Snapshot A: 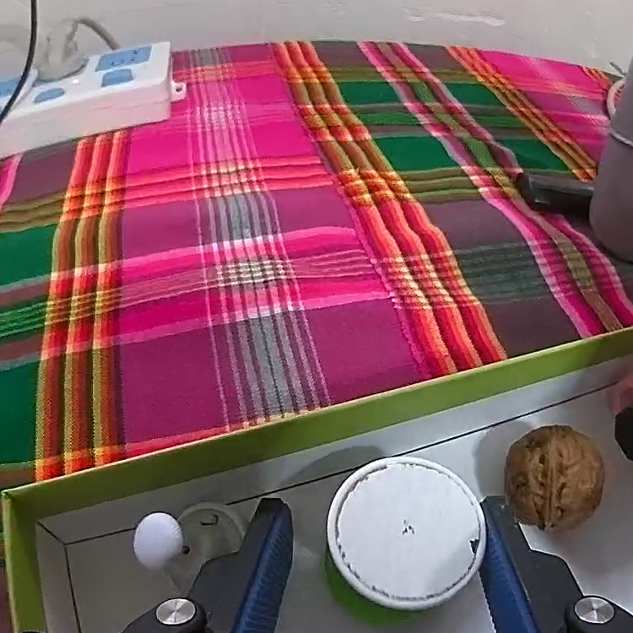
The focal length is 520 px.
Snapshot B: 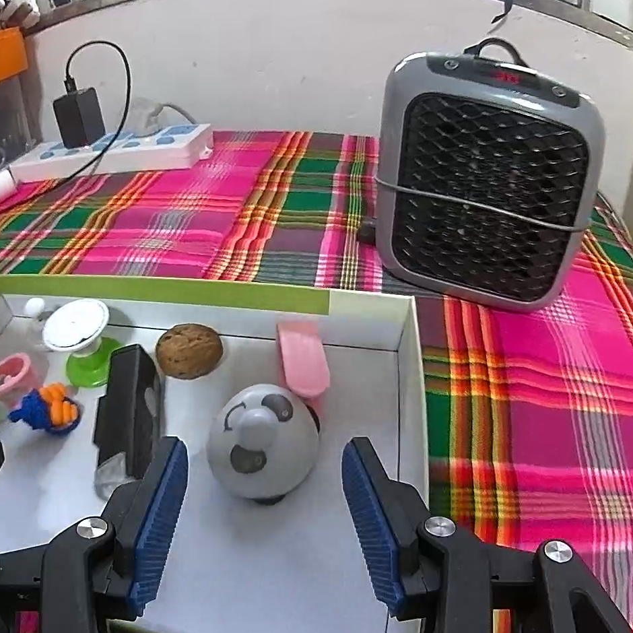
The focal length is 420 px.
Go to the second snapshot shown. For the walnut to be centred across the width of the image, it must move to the right.
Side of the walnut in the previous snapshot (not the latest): right.
